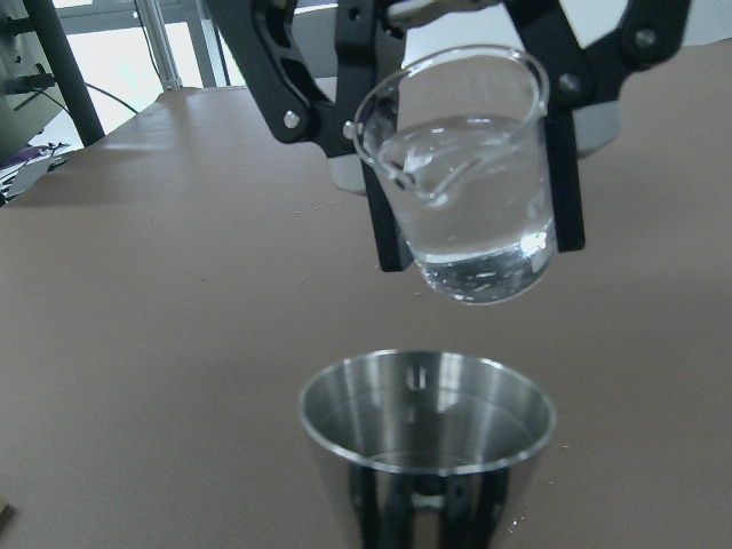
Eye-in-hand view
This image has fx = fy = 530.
How much further away from here is the surface at 55,264 than the surface at 400,391 in centimeters? Leave out the unit.

42.5

How much further away from here is the surface at 492,310 than the surface at 612,427 in centimeters? Leave out the unit.

10.2

How much further away from here is the surface at 626,411 than the surface at 544,231 in centimeters? Leave out the unit.

17.8

Distance of the surface at 599,110 from the lens in centimeters? Leave out the unit.

12.8

